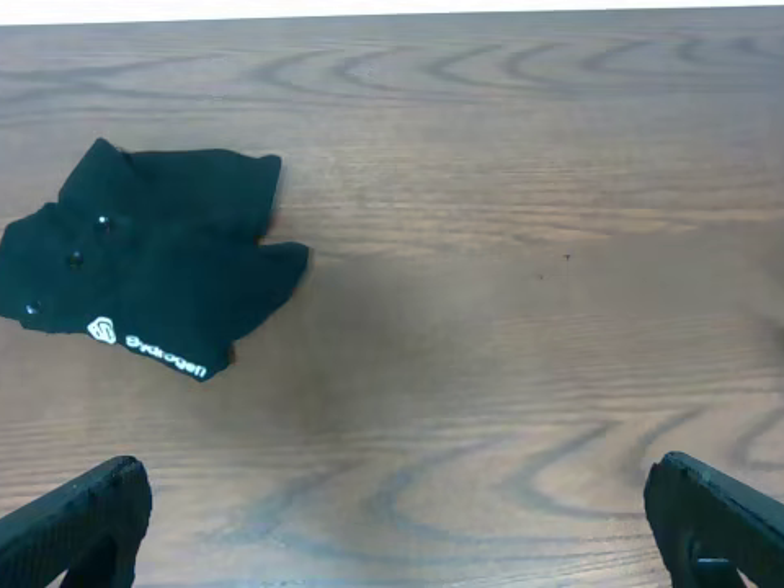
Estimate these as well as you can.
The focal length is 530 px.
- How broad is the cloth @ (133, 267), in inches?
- around 8.3in
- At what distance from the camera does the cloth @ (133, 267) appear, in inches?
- around 16.2in
